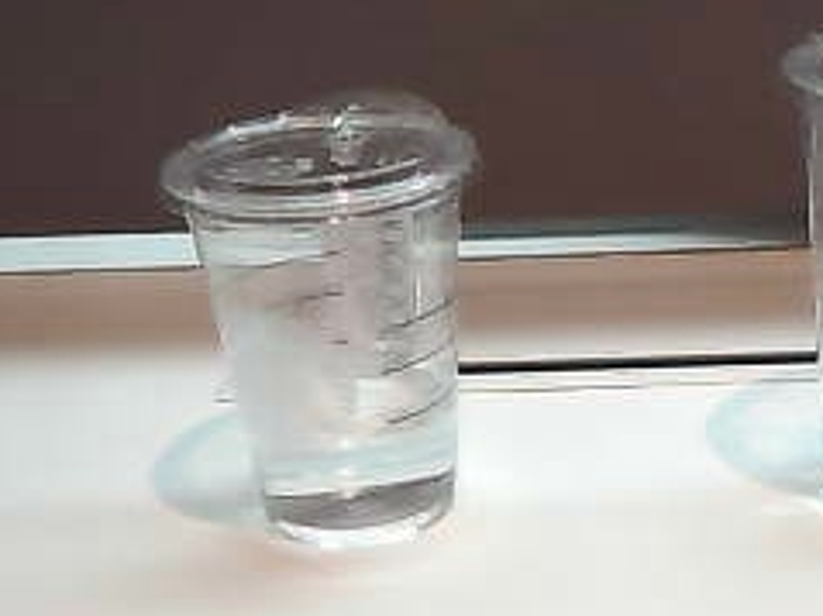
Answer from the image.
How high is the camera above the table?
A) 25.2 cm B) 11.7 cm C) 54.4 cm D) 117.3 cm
A)
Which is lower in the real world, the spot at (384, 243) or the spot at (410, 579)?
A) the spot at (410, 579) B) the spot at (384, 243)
A)
